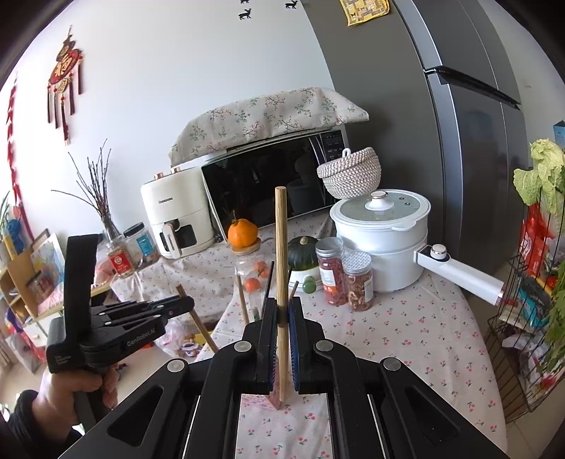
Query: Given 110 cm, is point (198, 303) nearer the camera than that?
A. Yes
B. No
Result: A. Yes
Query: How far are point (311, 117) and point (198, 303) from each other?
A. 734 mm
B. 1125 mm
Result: A. 734 mm
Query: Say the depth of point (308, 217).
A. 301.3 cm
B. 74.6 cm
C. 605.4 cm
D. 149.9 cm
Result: B. 74.6 cm
